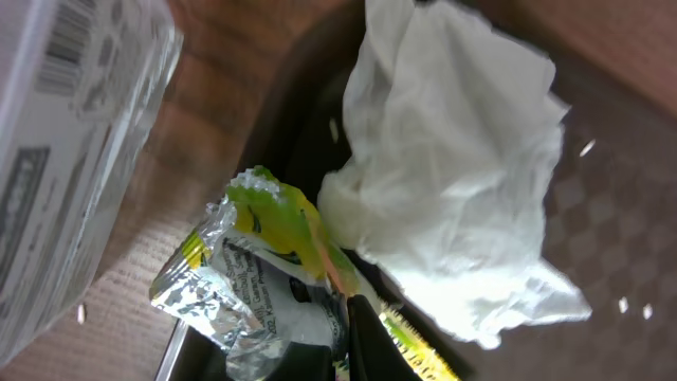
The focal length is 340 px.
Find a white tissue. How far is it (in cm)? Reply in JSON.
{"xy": [431, 200], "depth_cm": 9.9}
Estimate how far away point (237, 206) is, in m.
0.090
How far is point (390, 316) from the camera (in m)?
0.128
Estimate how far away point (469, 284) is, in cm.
10.8
